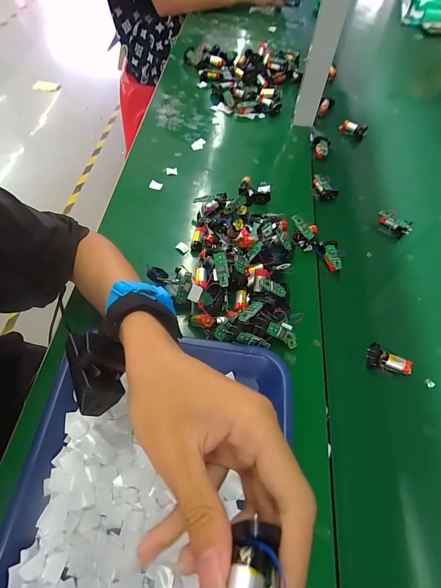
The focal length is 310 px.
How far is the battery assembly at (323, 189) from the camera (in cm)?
54.1
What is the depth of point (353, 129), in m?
0.618
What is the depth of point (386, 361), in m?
0.373
